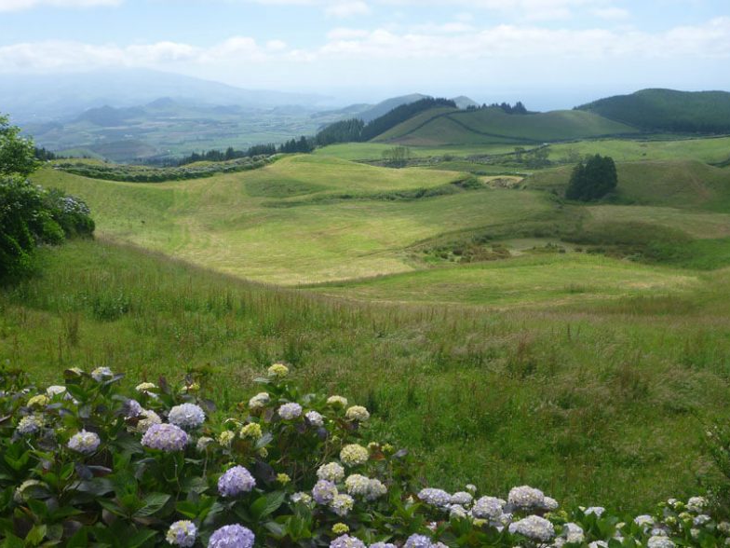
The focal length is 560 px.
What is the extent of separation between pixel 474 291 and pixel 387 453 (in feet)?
89.6

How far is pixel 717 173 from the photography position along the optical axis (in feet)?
267

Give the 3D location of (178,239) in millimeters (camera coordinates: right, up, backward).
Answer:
(-19109, 3474, -56287)

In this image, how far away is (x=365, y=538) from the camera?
2.97m

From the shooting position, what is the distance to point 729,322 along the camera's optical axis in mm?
15363

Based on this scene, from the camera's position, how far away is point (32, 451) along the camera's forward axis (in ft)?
10.1

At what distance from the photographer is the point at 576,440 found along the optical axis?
7262mm

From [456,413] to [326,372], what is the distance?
2.00 m

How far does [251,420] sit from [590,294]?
28.1m

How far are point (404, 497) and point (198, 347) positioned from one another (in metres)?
6.04

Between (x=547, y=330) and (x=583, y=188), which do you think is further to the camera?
(x=583, y=188)

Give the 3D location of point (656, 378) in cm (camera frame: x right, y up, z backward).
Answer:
(469, -169, -909)

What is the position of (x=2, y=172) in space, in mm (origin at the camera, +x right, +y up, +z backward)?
(-9730, 2709, -14616)

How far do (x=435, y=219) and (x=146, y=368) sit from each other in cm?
5916

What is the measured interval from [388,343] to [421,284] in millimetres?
23305

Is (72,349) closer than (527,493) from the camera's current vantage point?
No

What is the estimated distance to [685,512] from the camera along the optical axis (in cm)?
455

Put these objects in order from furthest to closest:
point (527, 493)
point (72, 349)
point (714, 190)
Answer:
1. point (714, 190)
2. point (72, 349)
3. point (527, 493)

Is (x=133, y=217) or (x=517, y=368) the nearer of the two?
(x=517, y=368)

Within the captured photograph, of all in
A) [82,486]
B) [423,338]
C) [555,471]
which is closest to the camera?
[82,486]

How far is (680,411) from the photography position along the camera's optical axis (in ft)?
27.9

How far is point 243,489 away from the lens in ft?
9.51

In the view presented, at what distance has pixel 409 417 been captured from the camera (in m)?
7.31
